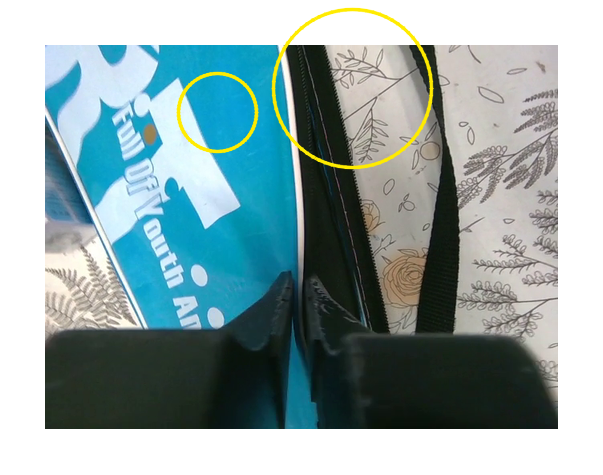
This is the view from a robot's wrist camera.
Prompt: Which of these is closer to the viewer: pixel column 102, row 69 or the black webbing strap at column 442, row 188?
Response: black webbing strap at column 442, row 188

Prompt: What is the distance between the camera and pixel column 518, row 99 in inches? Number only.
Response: 5.5

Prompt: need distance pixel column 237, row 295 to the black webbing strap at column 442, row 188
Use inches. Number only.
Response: 4.5

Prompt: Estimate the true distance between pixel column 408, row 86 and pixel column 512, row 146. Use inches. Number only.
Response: 2.2

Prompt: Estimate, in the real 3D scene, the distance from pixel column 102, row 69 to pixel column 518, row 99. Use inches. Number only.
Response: 9.0

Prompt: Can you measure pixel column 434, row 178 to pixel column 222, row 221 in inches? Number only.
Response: 4.3

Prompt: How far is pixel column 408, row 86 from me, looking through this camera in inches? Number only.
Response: 6.0

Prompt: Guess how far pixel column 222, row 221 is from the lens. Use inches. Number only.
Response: 6.4

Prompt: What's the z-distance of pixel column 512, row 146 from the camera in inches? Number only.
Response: 5.6

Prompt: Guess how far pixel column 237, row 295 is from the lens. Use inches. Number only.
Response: 6.4

